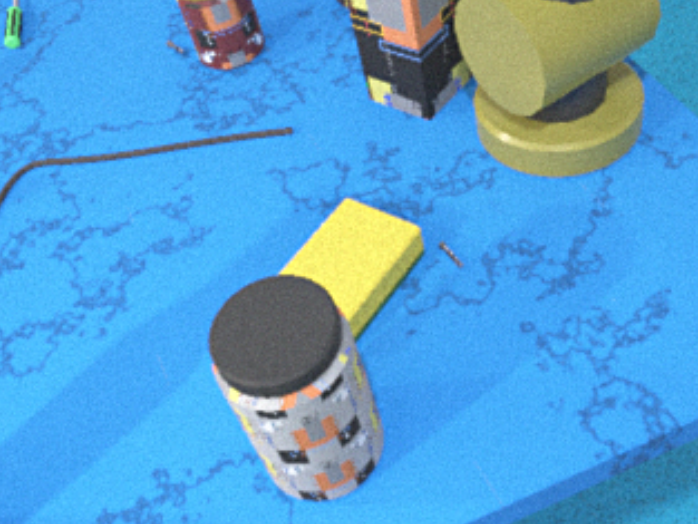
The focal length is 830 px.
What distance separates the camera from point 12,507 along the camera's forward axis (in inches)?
22.15

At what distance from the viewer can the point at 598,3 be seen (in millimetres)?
565

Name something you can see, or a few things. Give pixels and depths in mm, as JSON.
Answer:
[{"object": "sponge", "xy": [360, 259], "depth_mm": 598}]

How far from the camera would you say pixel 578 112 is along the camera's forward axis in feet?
2.074

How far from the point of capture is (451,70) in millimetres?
716

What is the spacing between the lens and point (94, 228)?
71.9 centimetres

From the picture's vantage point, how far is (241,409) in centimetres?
44.6

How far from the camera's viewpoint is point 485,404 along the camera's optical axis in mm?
541

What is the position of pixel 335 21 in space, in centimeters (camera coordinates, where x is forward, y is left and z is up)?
(85.1, 1.4, 25.4)

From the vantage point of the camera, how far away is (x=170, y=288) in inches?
25.87

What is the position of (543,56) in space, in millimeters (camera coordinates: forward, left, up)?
(555, -133, 141)
